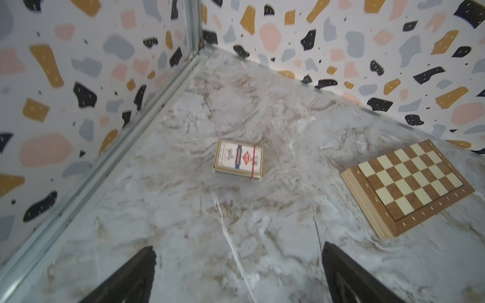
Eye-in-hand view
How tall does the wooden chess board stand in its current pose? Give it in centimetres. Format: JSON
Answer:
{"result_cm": 3.1}
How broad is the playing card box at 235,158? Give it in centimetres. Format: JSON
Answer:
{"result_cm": 5.9}
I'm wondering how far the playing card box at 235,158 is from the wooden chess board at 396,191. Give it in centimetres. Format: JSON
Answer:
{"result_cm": 29.9}
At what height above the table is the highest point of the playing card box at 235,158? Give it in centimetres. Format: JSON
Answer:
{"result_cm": 2.0}
